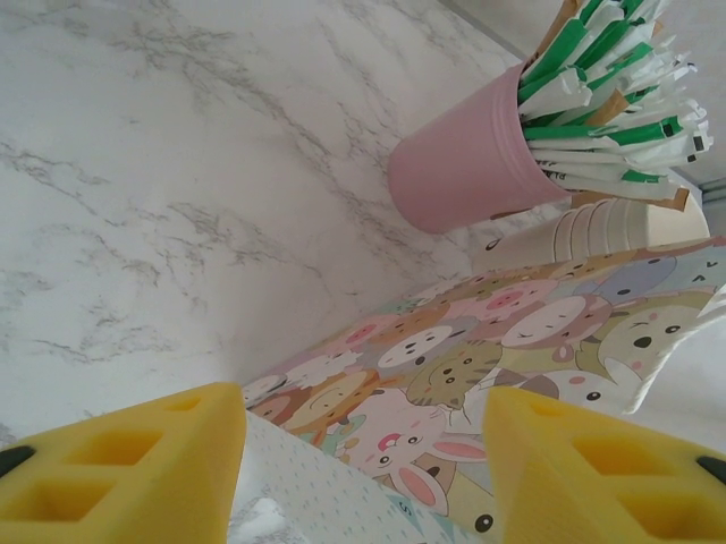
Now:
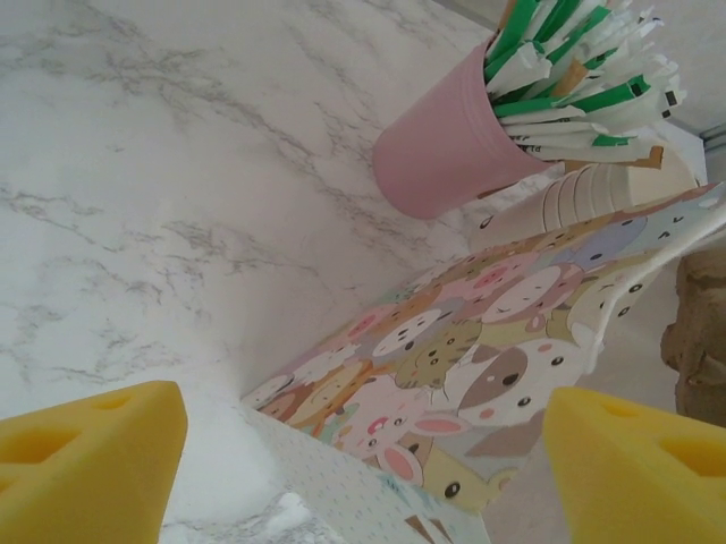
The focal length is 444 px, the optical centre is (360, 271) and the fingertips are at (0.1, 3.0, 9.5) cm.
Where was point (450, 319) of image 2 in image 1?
[464, 337]
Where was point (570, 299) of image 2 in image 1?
[600, 332]
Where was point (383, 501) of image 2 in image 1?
[387, 522]
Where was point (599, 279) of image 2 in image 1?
[630, 315]
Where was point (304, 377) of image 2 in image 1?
[299, 380]
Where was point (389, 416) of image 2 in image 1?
[402, 433]
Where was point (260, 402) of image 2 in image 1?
[249, 401]
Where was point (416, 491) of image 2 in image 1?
[437, 518]
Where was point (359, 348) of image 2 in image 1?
[361, 356]
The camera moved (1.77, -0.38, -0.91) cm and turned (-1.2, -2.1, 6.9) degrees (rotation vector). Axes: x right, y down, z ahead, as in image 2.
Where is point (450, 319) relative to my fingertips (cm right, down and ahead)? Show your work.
Match in image 1: (464, 337)
Lens distortion: small
With the camera's turn undone = (464, 337) rotated by (1.2, 2.1, -6.9) degrees = (488, 314)
Parallax in x = 488 − 450 = 38 px
Pixels from centre = 488 − 360 = 128 px
Depth = (focal length × move right − pixels from centre × move ahead) ÷ parallax = (444 × 1.77 − 128 × (-0.91)) ÷ 38 = (785.88 − (-116.48)) ÷ 38 = 902.36 ÷ 38 = 23.7 cm
Right of the camera = (x − centre x) × depth ÷ focal length = (450 − 360) × 23.7 ÷ 444 = 4.8 cm
Down from the camera = (y − centre y) × depth ÷ focal length = (319 − 271) × 23.7 ÷ 444 = 2.6 cm
From the fingertips = (right, down, depth) − fingertips = (4.8, 2.6, 23.7) − (0.1, 3.0, 9.5) = (4.7, -0.4, 14.2) cm
Would closing now pinch that exact spot? no
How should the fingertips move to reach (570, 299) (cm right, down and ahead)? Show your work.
Match in image 1: (600, 332)
Lens distortion: small
With the camera's turn undone = (600, 332) rotated by (1.2, 2.1, -6.9) degrees = (626, 293)
Parallax in x = 626 − 570 = 56 px
Pixels from centre = 626 − 360 = 266 px
Depth = (focal length × move right − pixels from centre × move ahead) ÷ parallax = (444 × 1.77 − 266 × (-0.91)) ÷ 56 = (785.88 − (-242.06)) ÷ 56 = 1027.94 ÷ 56 = 18.4 cm
Right of the camera = (x − centre x) × depth ÷ focal length = (570 − 360) × 18.4 ÷ 444 = 8.7 cm
Down from the camera = (y − centre y) × depth ÷ focal length = (299 − 271) × 18.4 ÷ 444 = 1.2 cm
From the fingertips = (right, down, depth) − fingertips = (8.7, 1.2, 18.4) − (0.1, 3.0, 9.5) = (8.6, -1.8, 8.9) cm
Would closing now pinch that exact spot? no
